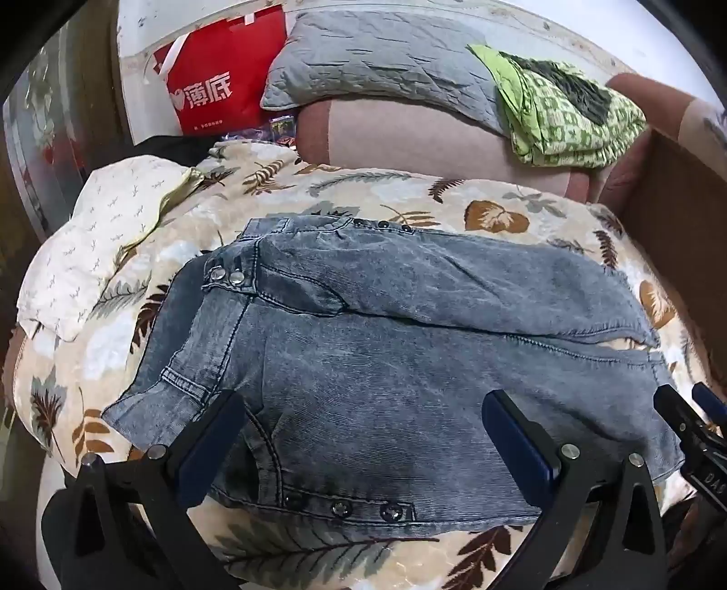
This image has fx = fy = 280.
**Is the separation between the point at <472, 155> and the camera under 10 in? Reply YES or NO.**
NO

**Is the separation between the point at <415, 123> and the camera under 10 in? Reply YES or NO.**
NO

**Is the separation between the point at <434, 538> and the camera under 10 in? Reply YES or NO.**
YES

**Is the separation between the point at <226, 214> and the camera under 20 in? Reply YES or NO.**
YES

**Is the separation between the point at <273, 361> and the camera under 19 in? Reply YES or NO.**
YES

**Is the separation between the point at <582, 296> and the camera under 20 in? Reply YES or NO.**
YES

